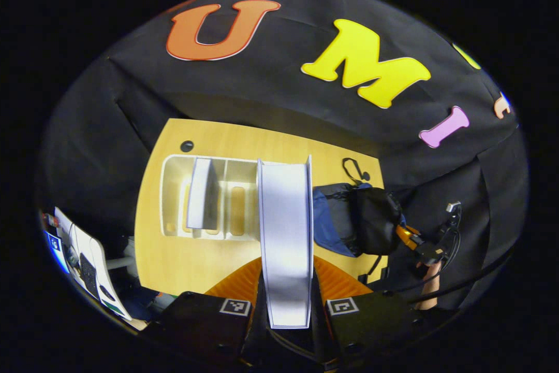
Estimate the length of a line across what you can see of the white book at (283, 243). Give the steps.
Actual size ≈ 3.8 cm
Edge pixels: (261, 244), (313, 242)
Size in pixels = √((313 − 261)² + (244 − 242)²) = 52 px
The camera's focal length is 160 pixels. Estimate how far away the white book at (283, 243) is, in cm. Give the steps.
Distance = focal length × actual size / size in pixels = 160 × 3.8 / 52 = 11.7 cm
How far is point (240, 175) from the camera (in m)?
0.461
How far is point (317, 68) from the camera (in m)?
0.325
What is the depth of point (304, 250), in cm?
11.4
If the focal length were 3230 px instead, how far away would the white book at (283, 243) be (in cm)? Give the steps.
Distance = focal length × actual size / size in pixels = 3230 × 3.8 / 52 = 236.0 cm
